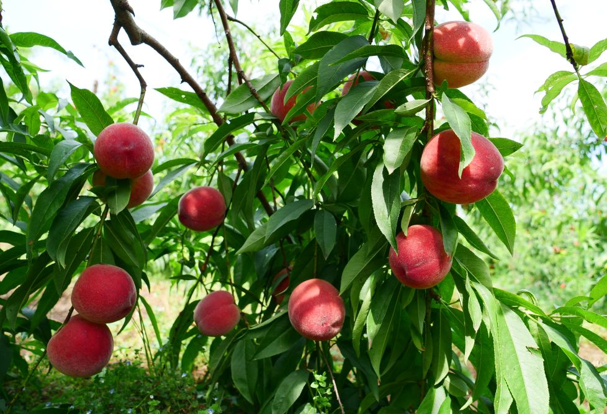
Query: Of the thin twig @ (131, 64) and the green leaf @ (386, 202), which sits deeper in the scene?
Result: thin twig
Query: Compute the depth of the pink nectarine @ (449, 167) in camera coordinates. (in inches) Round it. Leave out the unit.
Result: 29
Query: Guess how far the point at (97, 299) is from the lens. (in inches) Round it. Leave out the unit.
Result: 35
